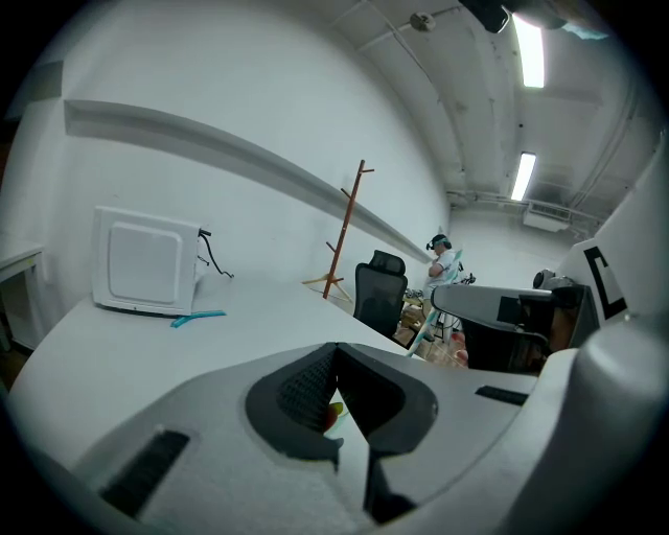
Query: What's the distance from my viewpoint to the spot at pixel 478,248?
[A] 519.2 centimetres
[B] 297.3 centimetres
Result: [B] 297.3 centimetres
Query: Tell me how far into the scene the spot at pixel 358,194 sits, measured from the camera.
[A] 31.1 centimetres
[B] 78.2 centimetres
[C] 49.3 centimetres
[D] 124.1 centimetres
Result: [D] 124.1 centimetres
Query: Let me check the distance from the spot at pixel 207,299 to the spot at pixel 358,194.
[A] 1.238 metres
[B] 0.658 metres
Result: [A] 1.238 metres
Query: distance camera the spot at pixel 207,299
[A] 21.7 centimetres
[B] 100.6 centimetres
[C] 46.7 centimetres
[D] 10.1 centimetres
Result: [C] 46.7 centimetres
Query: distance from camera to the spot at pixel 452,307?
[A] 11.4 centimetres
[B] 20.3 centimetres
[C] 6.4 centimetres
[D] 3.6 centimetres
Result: [A] 11.4 centimetres
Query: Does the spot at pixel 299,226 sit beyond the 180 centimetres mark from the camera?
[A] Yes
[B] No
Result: [B] No
